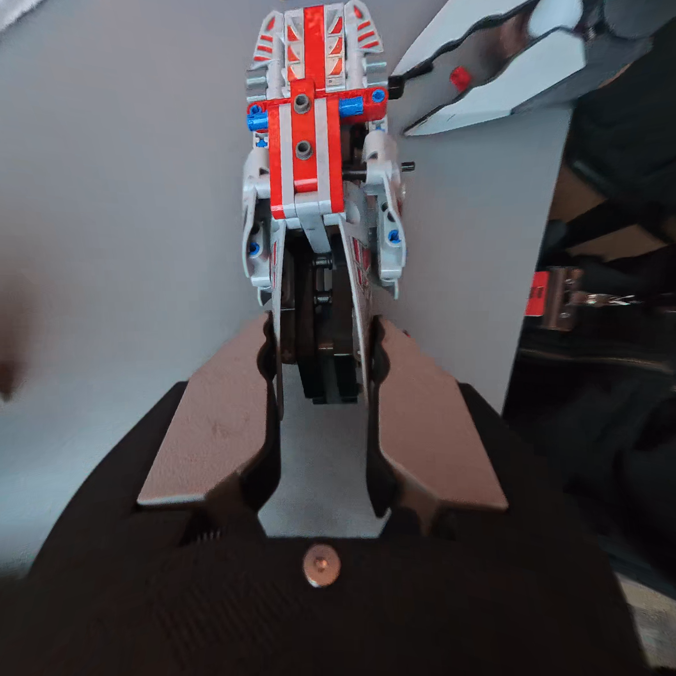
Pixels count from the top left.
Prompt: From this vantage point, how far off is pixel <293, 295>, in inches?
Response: around 4.9in

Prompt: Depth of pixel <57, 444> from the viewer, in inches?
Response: around 6.0in

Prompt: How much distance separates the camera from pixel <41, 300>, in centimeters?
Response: around 15.4cm

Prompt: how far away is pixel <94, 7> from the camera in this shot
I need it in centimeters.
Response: around 17.1cm

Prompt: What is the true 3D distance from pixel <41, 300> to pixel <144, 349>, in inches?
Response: around 2.1in

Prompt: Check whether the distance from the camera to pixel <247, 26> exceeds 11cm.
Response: yes

